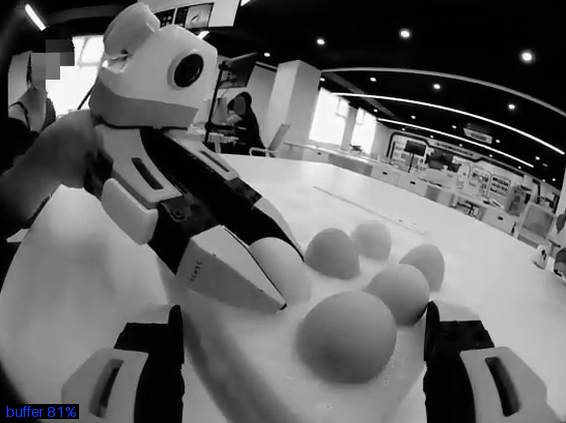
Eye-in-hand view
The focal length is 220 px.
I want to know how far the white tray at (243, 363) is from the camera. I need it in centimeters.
approximately 7.4 cm
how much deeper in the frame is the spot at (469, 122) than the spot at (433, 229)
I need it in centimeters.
approximately 351.1 cm
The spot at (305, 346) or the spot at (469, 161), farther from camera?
the spot at (469, 161)
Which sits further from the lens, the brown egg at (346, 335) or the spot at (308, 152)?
the spot at (308, 152)
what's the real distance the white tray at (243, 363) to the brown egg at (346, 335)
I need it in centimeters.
approximately 4.4 cm
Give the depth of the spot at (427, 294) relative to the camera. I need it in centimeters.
approximately 9.9 cm
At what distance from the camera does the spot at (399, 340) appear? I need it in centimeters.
approximately 8.4 cm
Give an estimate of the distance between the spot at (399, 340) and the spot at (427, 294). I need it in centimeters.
approximately 3.4 cm
